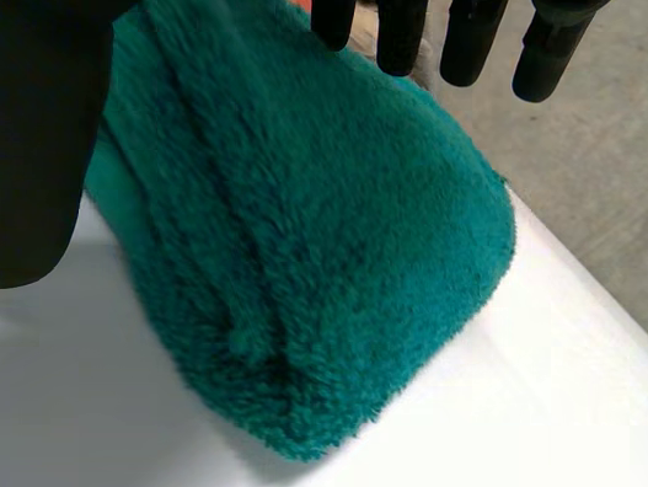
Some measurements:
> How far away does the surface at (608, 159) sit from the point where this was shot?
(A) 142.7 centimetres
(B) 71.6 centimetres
B
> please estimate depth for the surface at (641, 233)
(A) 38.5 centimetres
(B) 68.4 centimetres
B
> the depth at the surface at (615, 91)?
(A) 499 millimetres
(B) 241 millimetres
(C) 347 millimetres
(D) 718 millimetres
D
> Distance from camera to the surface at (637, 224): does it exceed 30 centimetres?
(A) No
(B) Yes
B
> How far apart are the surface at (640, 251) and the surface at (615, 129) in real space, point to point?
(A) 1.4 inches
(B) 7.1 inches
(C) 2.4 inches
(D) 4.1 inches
B
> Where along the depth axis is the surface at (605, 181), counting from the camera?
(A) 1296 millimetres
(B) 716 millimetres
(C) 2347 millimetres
B
